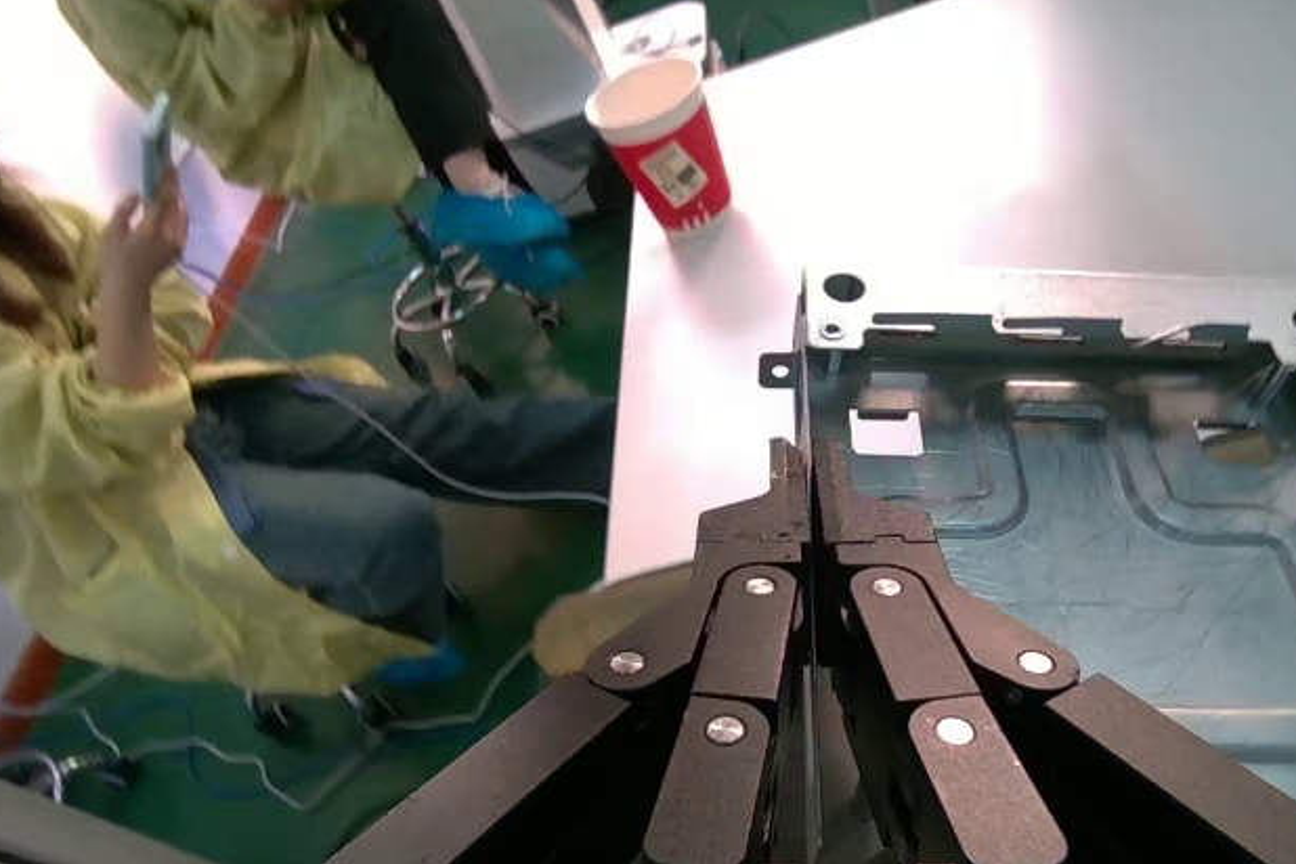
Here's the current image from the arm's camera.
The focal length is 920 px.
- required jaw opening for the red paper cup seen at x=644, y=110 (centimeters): 6.8
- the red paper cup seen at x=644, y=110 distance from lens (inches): 25.3
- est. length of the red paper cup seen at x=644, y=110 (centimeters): 11.9
